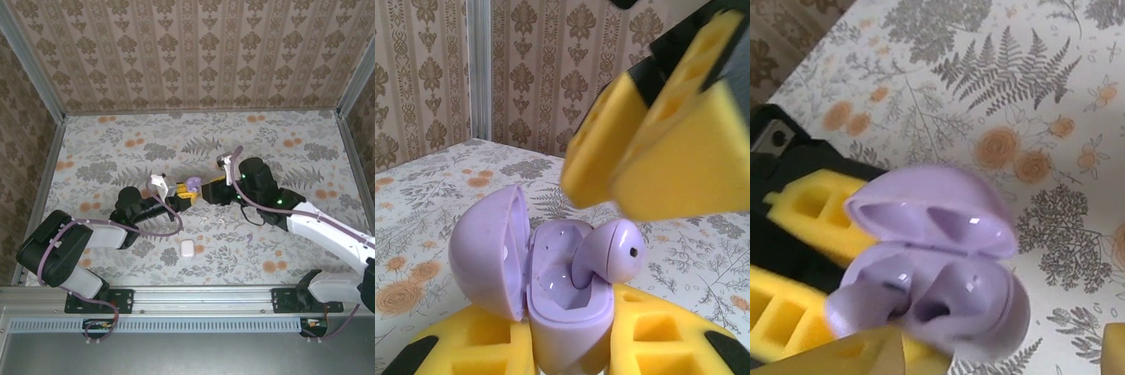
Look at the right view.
Query: Taking depth into account, what's the distance between the open case at [934, 264] and the point at [1081, 352]?
A. 20.1 cm B. 36.0 cm
Result: A.
Query: How far is the point at [1054, 165] located from the point at [911, 314]?
A. 17.4 cm B. 25.9 cm
Result: B.
Query: Can you measure the point at [1107, 60] to the point at [767, 79]?
A. 49.6 cm B. 70.9 cm
Result: A.
Query: Estimate how far from the lens the open case at [934, 264] is.
A. 39.9 cm B. 21.2 cm C. 11.3 cm D. 6.0 cm
Result: C.
